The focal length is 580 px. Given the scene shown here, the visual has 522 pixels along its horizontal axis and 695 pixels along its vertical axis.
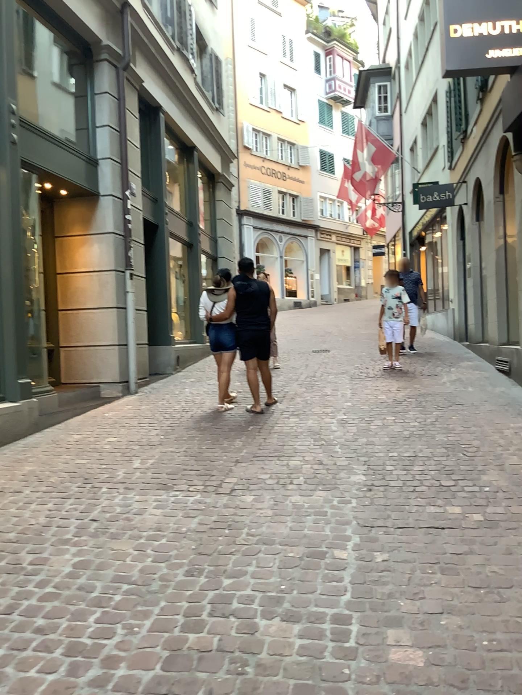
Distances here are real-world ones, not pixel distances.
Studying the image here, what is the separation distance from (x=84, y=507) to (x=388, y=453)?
2.22 meters

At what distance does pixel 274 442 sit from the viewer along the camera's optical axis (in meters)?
4.87

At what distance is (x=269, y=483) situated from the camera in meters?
3.88

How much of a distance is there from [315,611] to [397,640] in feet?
1.14

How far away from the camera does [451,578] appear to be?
2486 mm

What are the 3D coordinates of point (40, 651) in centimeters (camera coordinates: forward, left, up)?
(214, 81, -116)

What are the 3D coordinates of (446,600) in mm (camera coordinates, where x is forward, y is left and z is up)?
(2322, -746, -1045)

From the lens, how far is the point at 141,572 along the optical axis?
106 inches

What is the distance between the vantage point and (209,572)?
2660mm

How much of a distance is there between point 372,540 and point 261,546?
1.85 feet

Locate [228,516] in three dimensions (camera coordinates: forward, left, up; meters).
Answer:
(3.34, 0.18, -1.02)

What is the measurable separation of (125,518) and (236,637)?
55.0 inches

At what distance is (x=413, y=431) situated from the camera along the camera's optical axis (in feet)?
16.1

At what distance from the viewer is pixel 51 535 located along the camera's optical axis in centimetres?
317

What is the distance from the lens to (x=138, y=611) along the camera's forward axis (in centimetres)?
238

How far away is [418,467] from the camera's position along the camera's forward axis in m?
4.02
